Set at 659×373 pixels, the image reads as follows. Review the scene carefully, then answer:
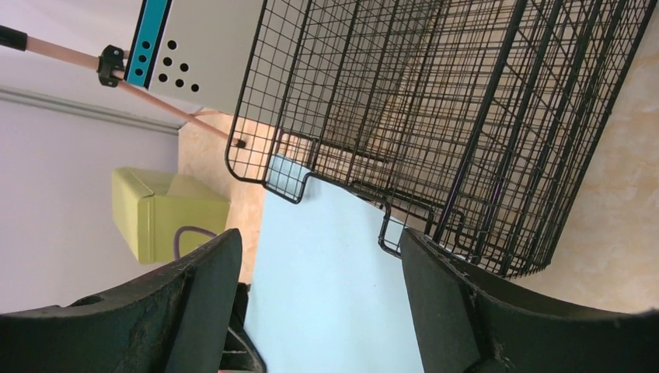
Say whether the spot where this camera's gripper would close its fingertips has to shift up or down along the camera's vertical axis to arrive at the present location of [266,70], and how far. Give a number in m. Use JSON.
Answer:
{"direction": "up", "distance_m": 0.130}

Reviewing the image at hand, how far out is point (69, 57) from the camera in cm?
45.8

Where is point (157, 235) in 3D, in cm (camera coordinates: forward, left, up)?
(70.7, 36.5, -9.9)

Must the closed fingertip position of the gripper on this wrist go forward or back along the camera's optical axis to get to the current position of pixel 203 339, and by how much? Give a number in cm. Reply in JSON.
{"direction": "back", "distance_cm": 4.7}

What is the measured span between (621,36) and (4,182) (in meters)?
1.192

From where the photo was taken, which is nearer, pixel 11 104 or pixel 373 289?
pixel 373 289

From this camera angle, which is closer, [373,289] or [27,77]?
[373,289]

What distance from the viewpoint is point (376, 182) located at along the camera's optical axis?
494 mm

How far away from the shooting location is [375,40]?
400 millimetres

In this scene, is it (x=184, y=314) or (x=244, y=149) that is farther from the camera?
(x=244, y=149)

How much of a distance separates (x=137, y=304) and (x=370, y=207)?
0.205 meters

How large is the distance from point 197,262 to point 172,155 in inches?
45.31

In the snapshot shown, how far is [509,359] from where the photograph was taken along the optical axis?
62 mm

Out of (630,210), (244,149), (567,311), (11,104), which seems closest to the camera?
(567,311)

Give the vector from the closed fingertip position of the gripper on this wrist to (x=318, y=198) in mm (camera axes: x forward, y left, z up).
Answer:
(144, 6, 12)

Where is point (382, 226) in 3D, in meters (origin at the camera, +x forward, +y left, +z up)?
(0.230, -0.036, -0.026)

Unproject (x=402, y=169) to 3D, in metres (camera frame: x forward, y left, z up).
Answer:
(0.467, -0.100, 0.026)

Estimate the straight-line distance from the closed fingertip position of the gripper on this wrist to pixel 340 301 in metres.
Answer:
0.162

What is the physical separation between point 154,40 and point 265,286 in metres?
0.285

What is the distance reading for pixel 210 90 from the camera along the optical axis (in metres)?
0.321

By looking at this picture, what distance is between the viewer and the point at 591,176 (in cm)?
31.3

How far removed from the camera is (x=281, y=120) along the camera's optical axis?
0.327m

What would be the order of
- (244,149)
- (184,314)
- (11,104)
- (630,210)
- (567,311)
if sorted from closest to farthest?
(567,311)
(184,314)
(630,210)
(244,149)
(11,104)

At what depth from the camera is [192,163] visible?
99.7 cm

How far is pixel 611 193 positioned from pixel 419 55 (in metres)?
0.277

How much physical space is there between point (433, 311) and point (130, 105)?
111.6cm

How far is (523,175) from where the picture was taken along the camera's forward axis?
1.137ft
